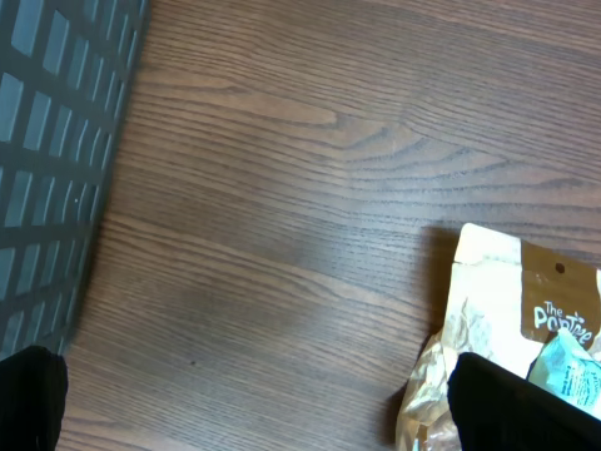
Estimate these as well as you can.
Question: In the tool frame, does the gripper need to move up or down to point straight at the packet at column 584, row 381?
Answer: down

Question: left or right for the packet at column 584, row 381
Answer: right

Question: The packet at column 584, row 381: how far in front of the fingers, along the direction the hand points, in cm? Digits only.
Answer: 10.3

